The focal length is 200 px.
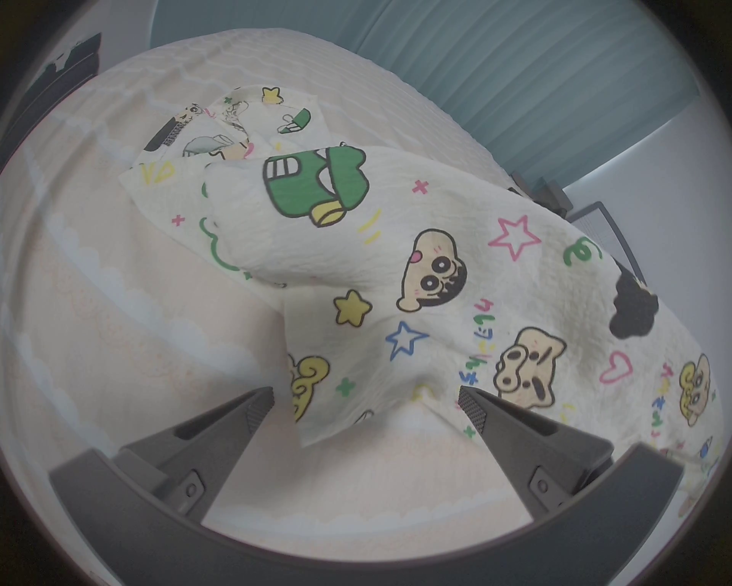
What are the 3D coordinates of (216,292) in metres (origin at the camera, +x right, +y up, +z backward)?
(-0.076, 0.000, -0.086)

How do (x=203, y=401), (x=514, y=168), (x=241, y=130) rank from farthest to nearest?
1. (x=514, y=168)
2. (x=241, y=130)
3. (x=203, y=401)

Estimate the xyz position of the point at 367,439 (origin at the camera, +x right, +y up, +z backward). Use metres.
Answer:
(0.001, -0.077, -0.089)

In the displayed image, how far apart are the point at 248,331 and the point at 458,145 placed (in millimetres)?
645

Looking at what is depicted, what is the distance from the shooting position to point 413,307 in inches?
4.57

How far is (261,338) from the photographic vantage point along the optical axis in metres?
0.090

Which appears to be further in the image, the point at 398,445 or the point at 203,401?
the point at 398,445

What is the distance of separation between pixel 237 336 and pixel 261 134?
14.7 cm

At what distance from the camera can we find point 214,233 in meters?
0.092

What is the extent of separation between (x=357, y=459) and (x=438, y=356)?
7.4 cm

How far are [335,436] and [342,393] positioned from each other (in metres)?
0.023

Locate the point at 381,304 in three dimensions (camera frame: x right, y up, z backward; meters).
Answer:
(0.009, -0.006, -0.115)

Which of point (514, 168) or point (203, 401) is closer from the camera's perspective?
point (203, 401)

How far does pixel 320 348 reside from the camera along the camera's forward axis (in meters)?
0.099

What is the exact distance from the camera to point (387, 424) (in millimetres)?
98

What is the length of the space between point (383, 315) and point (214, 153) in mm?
160

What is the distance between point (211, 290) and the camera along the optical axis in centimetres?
8.5

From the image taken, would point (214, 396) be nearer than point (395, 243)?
Yes

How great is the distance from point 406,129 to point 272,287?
1.212ft

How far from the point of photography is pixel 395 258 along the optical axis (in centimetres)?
10.2

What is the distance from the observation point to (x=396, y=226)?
9.6cm

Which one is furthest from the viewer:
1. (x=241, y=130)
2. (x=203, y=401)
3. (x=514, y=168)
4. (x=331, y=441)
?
(x=514, y=168)

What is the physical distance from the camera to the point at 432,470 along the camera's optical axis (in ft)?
0.314
